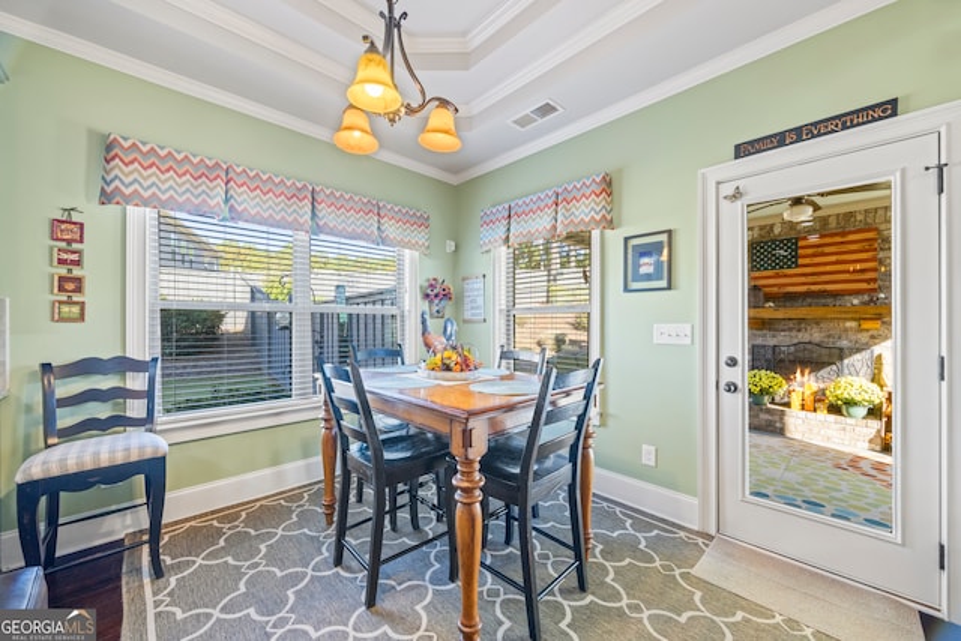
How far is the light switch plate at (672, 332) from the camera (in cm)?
244.7
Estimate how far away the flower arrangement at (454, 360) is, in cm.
222.1
